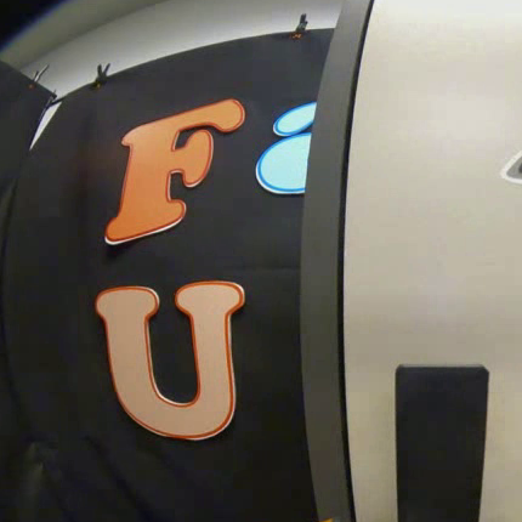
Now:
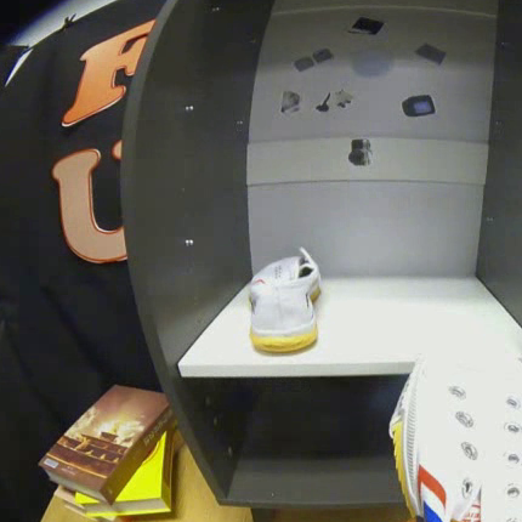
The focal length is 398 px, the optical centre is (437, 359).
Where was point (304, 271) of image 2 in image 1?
hidden
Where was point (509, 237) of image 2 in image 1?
out of view
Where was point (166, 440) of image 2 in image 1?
out of view
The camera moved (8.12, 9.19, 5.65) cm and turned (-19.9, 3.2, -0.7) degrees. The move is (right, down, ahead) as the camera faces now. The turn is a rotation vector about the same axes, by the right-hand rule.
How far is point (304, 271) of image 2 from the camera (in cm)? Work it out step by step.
In image 1: hidden, so can't triangulate
Estimated depth ≈ 39.3 cm
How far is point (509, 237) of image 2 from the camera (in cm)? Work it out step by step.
In image 1: out of view, so can't triangulate
Estimated depth ≈ 43.2 cm
